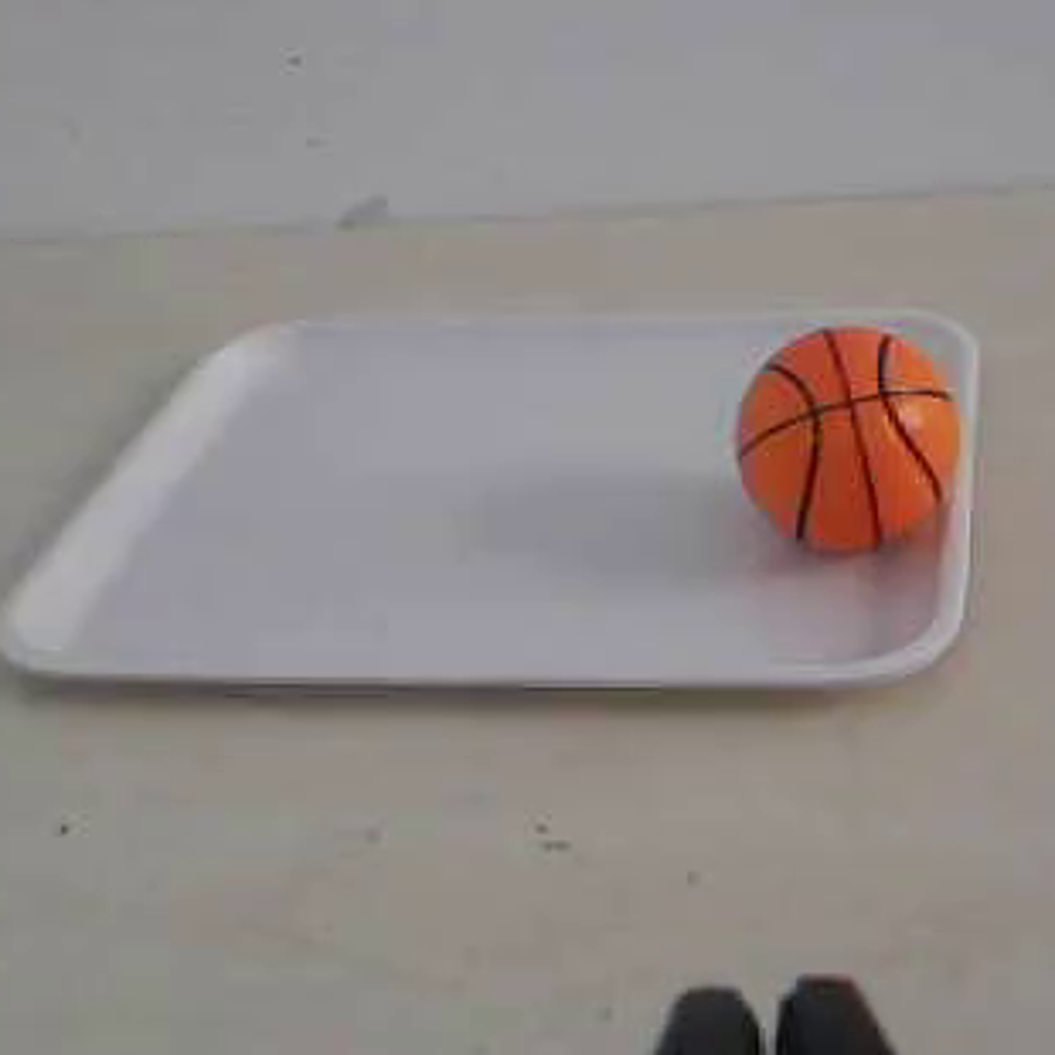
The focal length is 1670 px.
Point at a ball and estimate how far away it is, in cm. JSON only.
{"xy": [852, 440], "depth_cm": 42.4}
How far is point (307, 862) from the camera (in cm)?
38.4
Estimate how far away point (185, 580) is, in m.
0.479
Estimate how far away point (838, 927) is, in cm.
35.5
